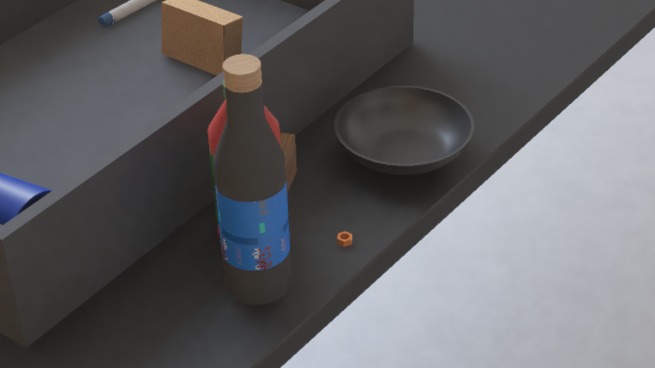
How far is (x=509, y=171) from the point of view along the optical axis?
8.785ft

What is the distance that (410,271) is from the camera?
2440mm

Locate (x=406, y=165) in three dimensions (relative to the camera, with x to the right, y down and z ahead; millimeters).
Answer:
(76, -17, 1262)

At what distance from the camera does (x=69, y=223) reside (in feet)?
3.660

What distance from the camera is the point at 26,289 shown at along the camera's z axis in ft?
3.608

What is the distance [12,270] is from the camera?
107.7cm

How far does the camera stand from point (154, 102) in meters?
1.415

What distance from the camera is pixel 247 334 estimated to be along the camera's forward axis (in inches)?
44.61

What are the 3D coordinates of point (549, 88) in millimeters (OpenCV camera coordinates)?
(240, -103, 1423)

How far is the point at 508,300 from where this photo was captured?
237.1 cm

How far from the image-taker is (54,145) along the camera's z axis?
1357mm

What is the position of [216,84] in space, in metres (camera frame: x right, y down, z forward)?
(-0.103, -0.093, 1.226)
